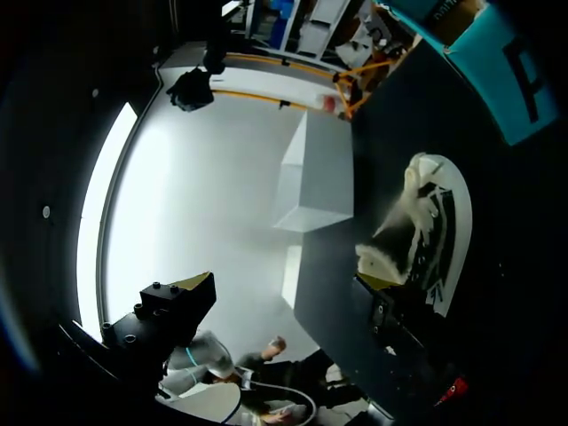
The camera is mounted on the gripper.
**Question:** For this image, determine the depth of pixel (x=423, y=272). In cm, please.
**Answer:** 13.8 cm

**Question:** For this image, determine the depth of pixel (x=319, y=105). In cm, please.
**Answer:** 207.3 cm

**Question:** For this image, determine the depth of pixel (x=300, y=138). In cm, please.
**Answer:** 60.7 cm

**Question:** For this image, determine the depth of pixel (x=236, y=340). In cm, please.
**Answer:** 140.2 cm

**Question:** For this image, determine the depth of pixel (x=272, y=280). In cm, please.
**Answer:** 157.6 cm

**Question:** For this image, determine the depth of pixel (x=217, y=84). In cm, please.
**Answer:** 181.0 cm

